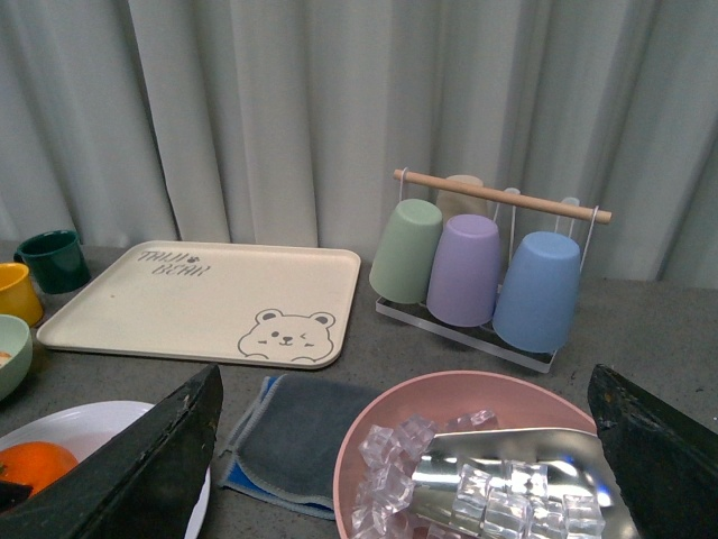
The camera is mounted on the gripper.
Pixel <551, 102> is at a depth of 605 mm.
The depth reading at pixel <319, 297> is 627 mm.
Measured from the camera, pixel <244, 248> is 733 mm away.
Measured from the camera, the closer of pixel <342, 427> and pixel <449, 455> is pixel <449, 455>.
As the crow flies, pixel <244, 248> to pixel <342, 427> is 406 mm.
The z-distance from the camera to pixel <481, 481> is 293 mm.
